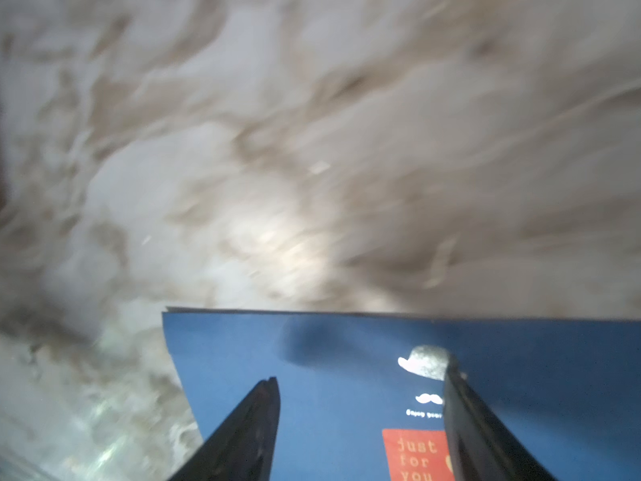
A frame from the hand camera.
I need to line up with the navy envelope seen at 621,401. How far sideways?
right: 0.074 metres
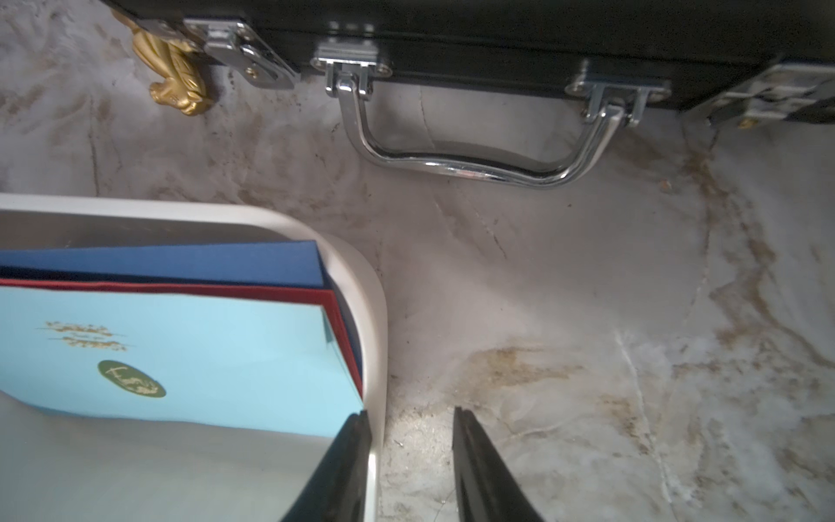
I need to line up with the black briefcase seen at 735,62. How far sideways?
right: 0.097 metres
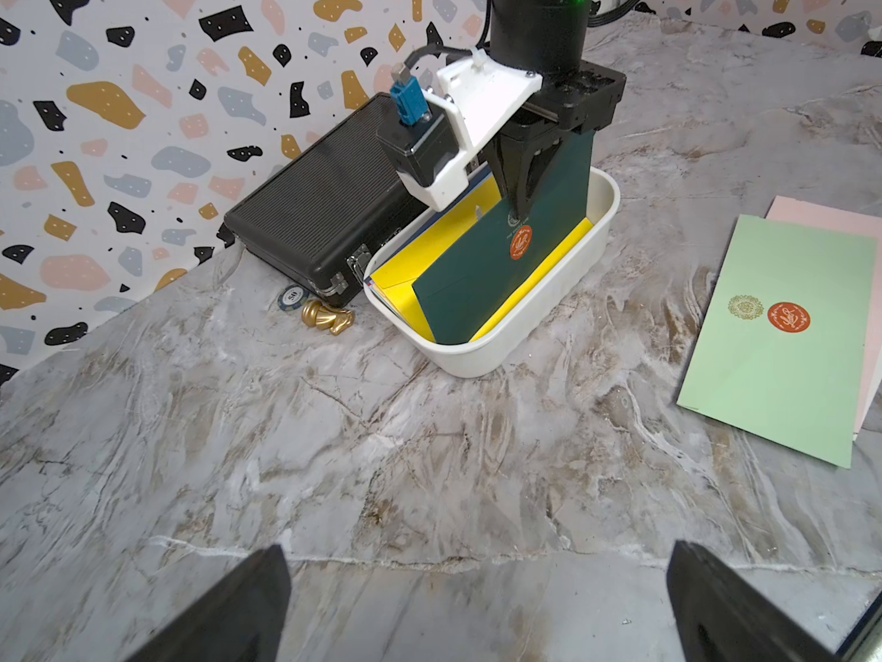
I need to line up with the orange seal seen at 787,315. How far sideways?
right: 0.262 metres
